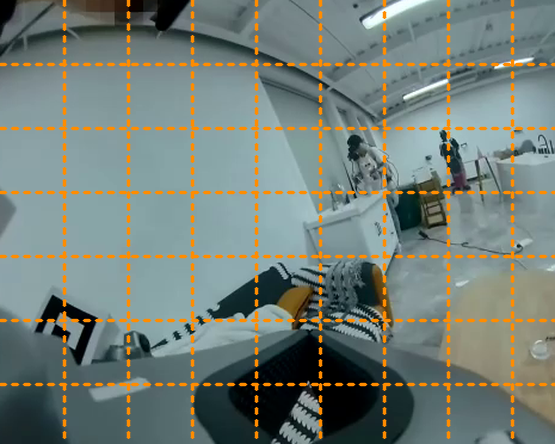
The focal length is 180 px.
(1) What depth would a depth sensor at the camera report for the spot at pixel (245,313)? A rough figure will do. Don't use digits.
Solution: Eighty-eight centimetres
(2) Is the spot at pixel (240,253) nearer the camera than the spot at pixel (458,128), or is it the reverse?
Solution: The spot at pixel (240,253)
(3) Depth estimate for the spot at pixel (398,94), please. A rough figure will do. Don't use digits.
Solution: Three hundred nine centimetres
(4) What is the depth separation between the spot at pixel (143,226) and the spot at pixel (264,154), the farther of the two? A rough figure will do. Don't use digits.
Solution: Sixty-two centimetres
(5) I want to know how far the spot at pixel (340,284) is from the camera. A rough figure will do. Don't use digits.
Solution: Eighty-two centimetres
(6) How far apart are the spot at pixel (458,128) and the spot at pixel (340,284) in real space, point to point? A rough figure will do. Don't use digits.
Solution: Five hundred thirteen centimetres
